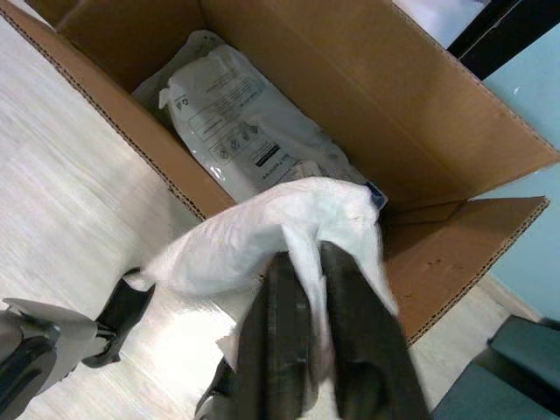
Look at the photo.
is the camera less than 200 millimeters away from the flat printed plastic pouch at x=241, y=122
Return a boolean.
false
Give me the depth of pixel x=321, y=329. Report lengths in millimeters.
73 millimeters
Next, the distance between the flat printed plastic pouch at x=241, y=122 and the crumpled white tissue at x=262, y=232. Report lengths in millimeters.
424 millimeters
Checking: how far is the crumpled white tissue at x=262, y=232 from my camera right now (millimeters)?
95 millimeters
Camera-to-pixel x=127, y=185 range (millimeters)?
652 millimeters
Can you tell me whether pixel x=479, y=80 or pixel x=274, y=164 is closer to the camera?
pixel x=479, y=80
